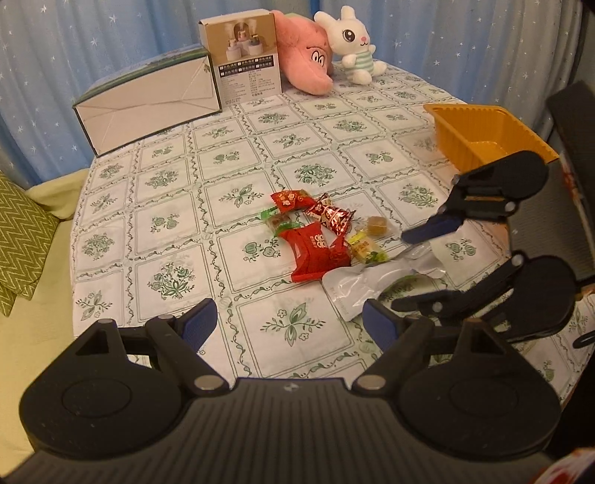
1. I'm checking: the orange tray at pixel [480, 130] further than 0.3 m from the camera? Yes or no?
yes
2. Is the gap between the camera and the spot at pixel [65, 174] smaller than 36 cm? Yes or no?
no
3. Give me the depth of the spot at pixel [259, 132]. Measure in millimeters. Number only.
434
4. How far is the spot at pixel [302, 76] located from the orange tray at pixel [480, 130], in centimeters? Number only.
36.1
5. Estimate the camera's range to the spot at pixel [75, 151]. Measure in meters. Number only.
0.817
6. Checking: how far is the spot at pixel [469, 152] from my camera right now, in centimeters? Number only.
30.0
